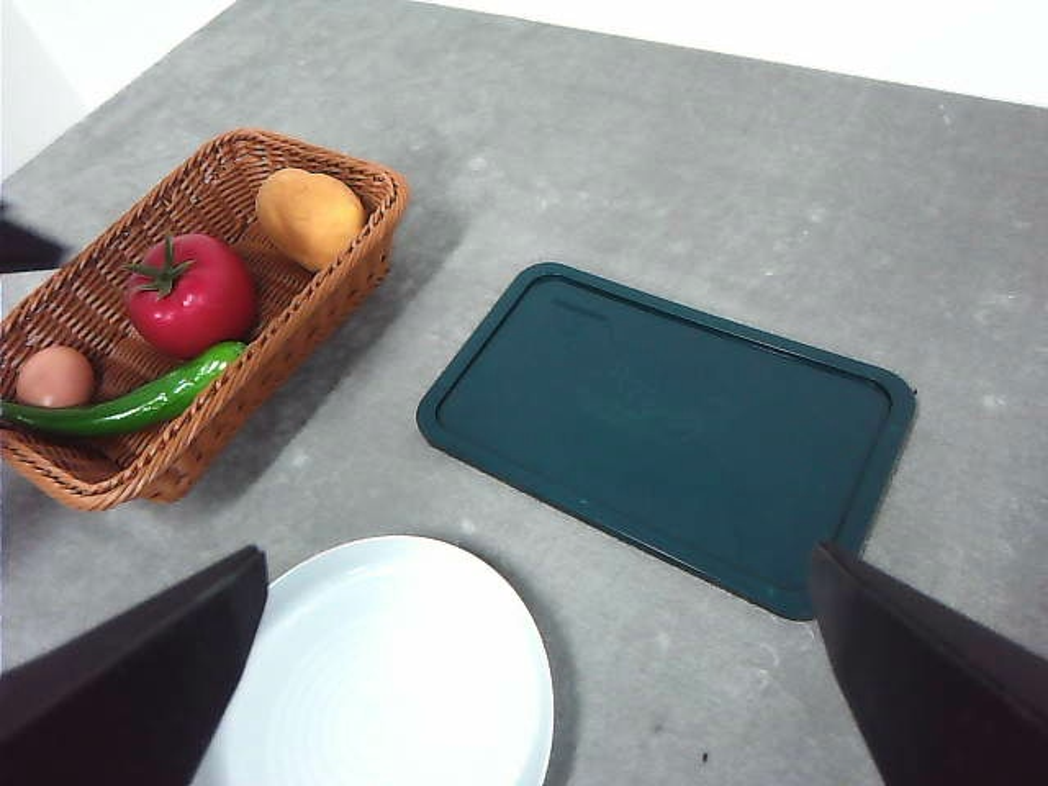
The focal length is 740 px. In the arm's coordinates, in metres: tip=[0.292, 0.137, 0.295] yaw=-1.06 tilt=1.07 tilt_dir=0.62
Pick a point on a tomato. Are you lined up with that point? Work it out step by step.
Tomato: pixel (190, 293)
Spot straight below the gripper: below the image
Gap right in the image ≈ -0.262 m
Gap up in the image ≈ 0.299 m
Image right, in the arm's axes = (cos(yaw), sin(yaw)) = (cos(-1.06), sin(-1.06)) = (0.489, -0.872)
Image up, in the arm's axes = (-sin(yaw), cos(yaw)) = (0.872, 0.489)
Move = gap right × image right + gap up × image up = -0.262 × (0.489, -0.872) + 0.299 × (0.872, 0.489) = (0.133, 0.375) m
New position = tip + move = (0.292, 0.137) + (0.133, 0.375) = (0.425, 0.512) m
Length of the move = √(0.133² + 0.375²) = 0.398 m
Lined up (within 0.02 m)? 0.398 ≥ 0.02, so no
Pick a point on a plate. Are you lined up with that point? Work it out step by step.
Plate: pixel (395, 672)
Spot straight below the gripper: below the image
Gap right in the image ≈ -0.123 m
Gap up in the image ≈ 0.076 m
Image right, in the arm's axes = (cos(yaw), sin(yaw)) = (cos(-1.06), sin(-1.06)) = (0.489, -0.872)
Image up, in the arm's axes = (-sin(yaw), cos(yaw)) = (0.872, 0.489)
Move = gap right × image right + gap up × image up = -0.123 × (0.489, -0.872) + 0.076 × (0.872, 0.489) = (0.006, 0.144) m
New position = tip + move = (0.292, 0.137) + (0.006, 0.144) = (0.298, 0.281) m
Length of the move = √(0.006² + 0.144²) = 0.144 m
Lined up (within 0.02 m)? 0.144 ≥ 0.02, so no
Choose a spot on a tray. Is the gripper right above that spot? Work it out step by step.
Tray: pixel (664, 426)
Spot straight below the gripper: below the image
Gap right in the image ≈ 0.029 m
Gap up in the image ≈ 0.211 m
Image right, in the arm's axes = (cos(yaw), sin(yaw)) = (cos(-1.06), sin(-1.06)) = (0.489, -0.872)
Image up, in the arm's axes = (-sin(yaw), cos(yaw)) = (0.872, 0.489)
Move = gap right × image right + gap up × image up = 0.029 × (0.489, -0.872) + 0.211 × (0.872, 0.489) = (0.198, 0.078) m
New position = tip + move = (0.292, 0.137) + (0.198, 0.078) = (0.490, 0.215) m
Length of the move = √(0.198² + 0.078²) = 0.213 m
Lined up (within 0.02 m)? 0.213 ≥ 0.02, so no
